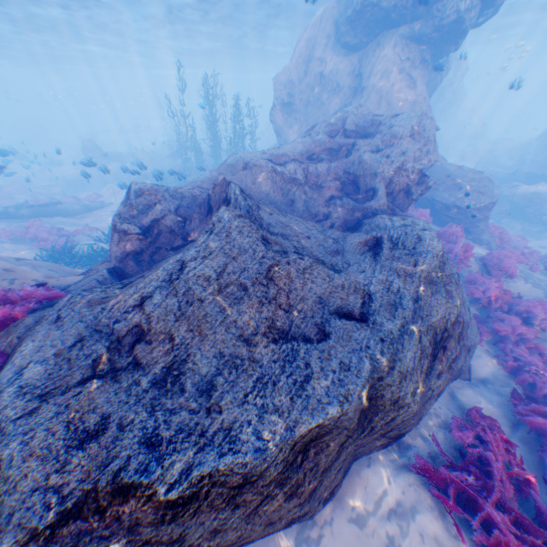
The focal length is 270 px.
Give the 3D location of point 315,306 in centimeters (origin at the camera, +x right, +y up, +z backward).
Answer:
(63, -49, -407)

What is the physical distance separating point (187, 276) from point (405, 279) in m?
3.41

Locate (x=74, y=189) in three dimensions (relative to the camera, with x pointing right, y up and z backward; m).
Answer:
(-21.89, 9.27, -30.12)

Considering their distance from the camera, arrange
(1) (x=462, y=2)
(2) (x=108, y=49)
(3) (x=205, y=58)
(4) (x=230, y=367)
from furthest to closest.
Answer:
(3) (x=205, y=58)
(2) (x=108, y=49)
(1) (x=462, y=2)
(4) (x=230, y=367)

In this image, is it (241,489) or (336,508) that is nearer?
(241,489)

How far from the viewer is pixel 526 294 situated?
9.05 m

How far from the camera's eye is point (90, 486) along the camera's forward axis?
2316mm

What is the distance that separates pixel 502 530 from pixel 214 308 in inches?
187

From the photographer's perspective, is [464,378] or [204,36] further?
[204,36]

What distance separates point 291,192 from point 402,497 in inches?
309

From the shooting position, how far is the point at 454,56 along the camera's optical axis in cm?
2456

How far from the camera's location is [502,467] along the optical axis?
4457mm

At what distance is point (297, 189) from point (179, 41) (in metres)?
35.2

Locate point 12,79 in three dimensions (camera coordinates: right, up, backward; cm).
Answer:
(-5552, 4116, -5816)

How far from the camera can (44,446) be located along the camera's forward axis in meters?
2.45

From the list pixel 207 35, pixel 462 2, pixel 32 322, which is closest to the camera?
pixel 32 322

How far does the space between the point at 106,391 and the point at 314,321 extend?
259cm

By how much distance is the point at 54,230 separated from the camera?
14.5 meters

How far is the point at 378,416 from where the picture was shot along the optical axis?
11.7ft

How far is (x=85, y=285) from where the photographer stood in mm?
5176

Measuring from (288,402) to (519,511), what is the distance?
12.8ft

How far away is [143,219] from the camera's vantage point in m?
6.82

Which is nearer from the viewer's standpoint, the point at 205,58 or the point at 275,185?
the point at 275,185
